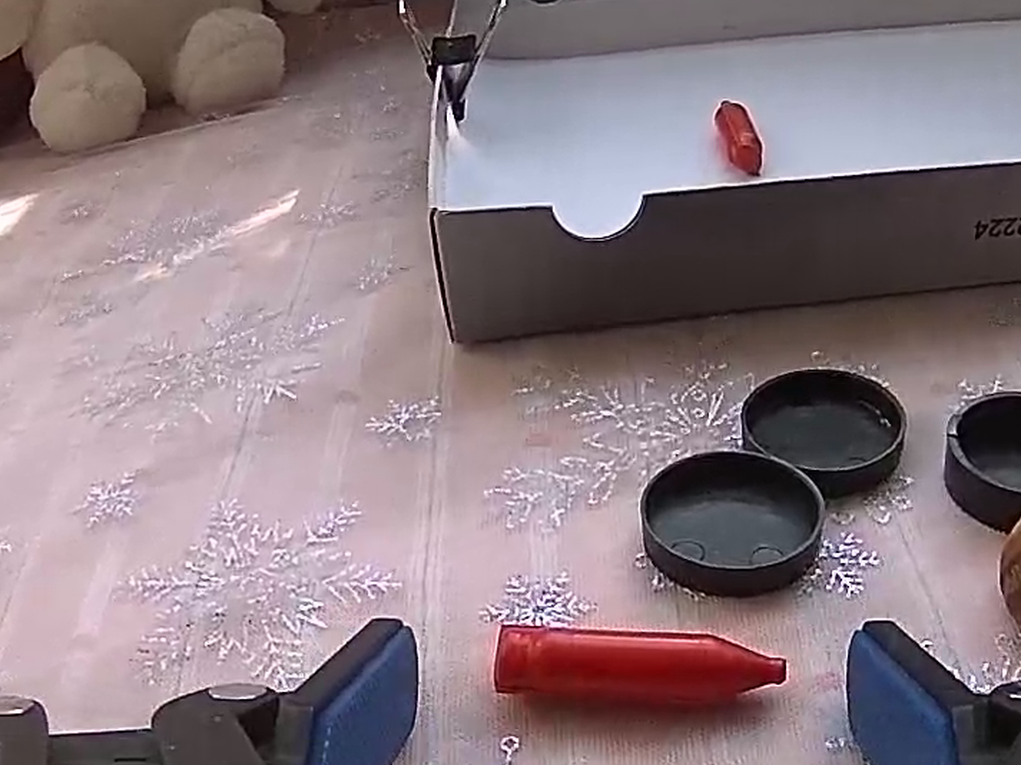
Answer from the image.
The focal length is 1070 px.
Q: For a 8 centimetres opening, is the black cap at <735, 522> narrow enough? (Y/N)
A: Y.
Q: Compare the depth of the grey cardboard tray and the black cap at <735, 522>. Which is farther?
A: The grey cardboard tray.
